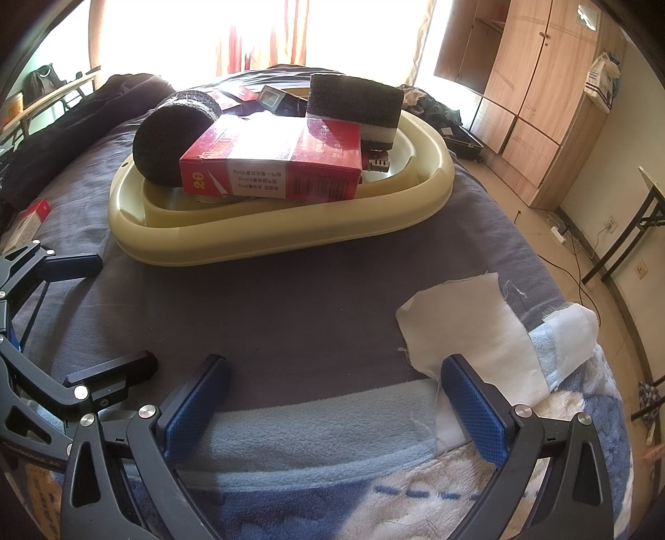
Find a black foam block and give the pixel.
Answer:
[353, 104]

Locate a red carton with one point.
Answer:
[274,166]

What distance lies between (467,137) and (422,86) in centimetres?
58.2

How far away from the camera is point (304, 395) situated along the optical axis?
0.08m

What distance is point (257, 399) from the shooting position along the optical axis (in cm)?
8.2

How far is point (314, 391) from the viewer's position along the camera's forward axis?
3.37 inches

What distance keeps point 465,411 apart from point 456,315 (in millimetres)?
48

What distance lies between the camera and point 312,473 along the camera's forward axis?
0.07 meters

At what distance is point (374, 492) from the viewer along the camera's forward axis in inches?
2.45

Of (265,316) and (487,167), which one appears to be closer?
(265,316)

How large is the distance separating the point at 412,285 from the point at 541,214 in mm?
1668

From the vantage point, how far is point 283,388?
86 mm

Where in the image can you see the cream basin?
(266,241)

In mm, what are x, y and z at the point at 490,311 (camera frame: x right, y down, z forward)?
(76, 14, 108)

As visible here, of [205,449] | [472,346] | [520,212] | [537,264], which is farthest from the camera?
[520,212]

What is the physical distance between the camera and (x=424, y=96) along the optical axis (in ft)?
4.20

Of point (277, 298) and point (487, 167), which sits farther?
point (487, 167)

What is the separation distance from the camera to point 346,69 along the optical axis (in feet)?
4.23

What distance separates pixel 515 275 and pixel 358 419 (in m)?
0.12

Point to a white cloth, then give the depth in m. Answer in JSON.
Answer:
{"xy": [470, 332], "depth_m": 0.102}

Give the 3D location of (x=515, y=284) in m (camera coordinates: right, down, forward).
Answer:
(0.103, 0.000, 0.120)
